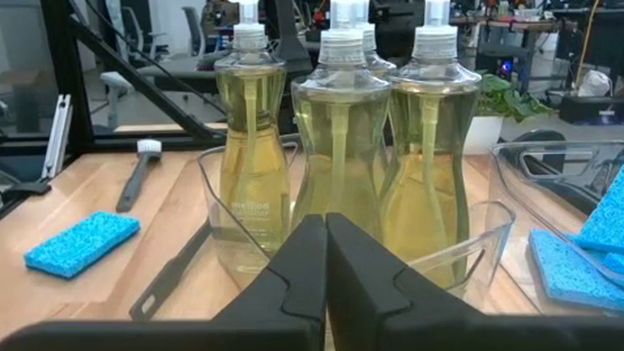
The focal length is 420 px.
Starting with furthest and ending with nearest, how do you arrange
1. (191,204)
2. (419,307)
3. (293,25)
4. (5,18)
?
(5,18) → (293,25) → (191,204) → (419,307)

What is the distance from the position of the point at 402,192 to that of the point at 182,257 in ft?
0.77

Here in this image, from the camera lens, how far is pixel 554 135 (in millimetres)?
696

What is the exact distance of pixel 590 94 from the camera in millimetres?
4081

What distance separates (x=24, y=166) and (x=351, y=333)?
33.68 inches

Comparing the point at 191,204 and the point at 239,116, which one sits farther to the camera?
the point at 191,204

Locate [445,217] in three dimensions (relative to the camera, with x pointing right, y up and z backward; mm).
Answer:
(93, -29, -303)

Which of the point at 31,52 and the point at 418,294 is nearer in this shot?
the point at 418,294

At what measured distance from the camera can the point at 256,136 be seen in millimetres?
325

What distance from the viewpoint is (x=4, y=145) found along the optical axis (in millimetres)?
734

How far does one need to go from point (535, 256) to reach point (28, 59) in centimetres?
204.5

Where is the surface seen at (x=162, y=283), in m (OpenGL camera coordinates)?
(-0.137, -0.099, -0.381)

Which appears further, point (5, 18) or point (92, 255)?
point (5, 18)

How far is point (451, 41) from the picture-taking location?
268 millimetres

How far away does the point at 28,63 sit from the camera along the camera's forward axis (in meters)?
1.74

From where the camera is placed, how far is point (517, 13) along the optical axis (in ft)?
15.89

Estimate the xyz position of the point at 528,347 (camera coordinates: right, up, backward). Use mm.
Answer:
(18, -14, -37)

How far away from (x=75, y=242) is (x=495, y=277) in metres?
0.42

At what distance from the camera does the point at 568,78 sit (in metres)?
4.44

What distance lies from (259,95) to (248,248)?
12.7 centimetres

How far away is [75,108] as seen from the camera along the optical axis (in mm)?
701

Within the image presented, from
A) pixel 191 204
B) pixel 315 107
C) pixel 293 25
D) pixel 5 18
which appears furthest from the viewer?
pixel 5 18

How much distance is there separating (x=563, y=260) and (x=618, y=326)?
42.7 cm
